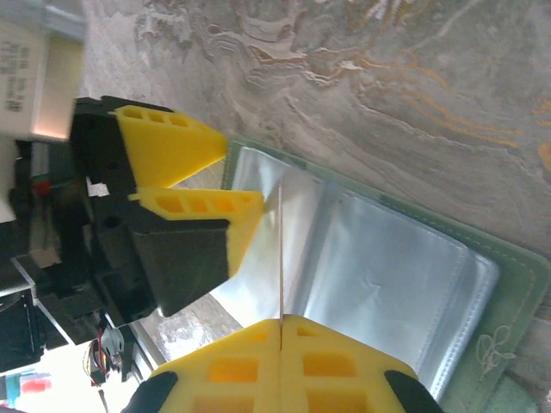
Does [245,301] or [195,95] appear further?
[195,95]

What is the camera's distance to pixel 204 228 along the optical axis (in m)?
0.130

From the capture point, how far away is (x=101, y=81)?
37.4cm

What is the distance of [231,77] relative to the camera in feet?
0.662

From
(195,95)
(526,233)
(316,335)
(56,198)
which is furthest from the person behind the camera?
(195,95)

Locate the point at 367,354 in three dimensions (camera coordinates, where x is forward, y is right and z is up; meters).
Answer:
(0.070, 0.019, -0.031)

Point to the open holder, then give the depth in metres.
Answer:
[387,268], 0.133 metres

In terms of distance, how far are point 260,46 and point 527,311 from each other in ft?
0.547

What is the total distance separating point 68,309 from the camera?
12.7 centimetres

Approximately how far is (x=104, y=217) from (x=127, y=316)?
0.053 metres

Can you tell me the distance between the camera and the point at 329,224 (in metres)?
0.153

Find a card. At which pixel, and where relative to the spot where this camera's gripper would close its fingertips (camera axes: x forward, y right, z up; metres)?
(281,249), offset (0.080, 0.002, 0.013)

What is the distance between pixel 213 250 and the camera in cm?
14.0

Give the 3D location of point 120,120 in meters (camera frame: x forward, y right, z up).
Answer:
(0.166, -0.077, 0.043)

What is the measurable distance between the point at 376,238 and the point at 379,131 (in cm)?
4.3

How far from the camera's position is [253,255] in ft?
0.650

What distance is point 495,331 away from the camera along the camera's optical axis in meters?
0.110

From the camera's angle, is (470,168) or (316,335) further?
(470,168)

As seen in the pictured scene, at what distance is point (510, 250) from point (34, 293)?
0.527ft
